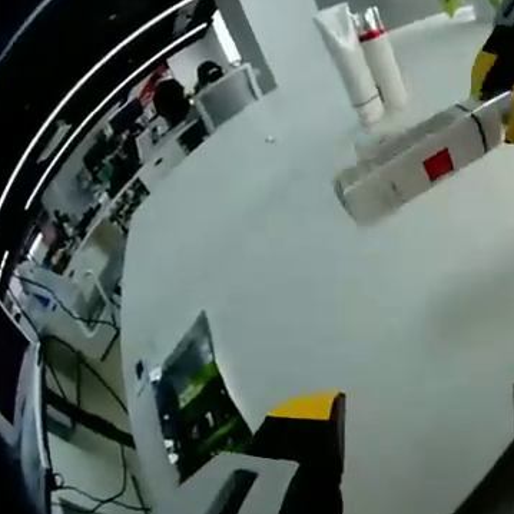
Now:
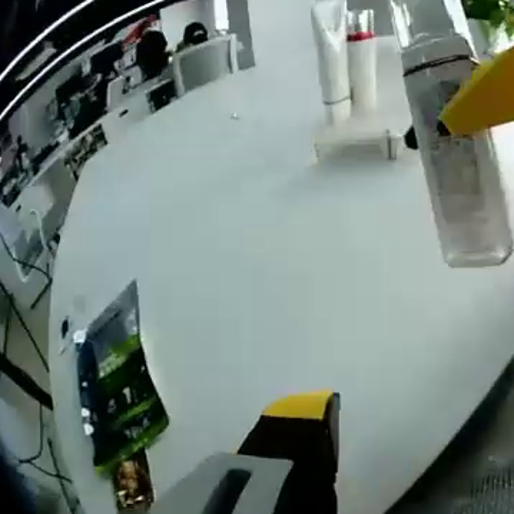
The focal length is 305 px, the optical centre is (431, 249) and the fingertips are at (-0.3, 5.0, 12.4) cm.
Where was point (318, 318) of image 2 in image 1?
[387, 317]
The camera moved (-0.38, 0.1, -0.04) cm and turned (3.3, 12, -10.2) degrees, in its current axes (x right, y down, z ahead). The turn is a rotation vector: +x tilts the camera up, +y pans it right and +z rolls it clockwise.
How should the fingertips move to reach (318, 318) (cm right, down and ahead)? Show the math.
Match in image 1: (387, 317)
Lens distortion: too large to triangulate
Depth: about 18.6 cm
Right of the camera: about -7.4 cm
Down from the camera: about 4.5 cm
Offset = (right, down, depth) - fingertips = (-7.4, 4.5, 18.6) - (-0.3, 5.0, 12.4) = (-7.1, -0.5, 6.2) cm
If I closed now, would that point be between the fingertips? no
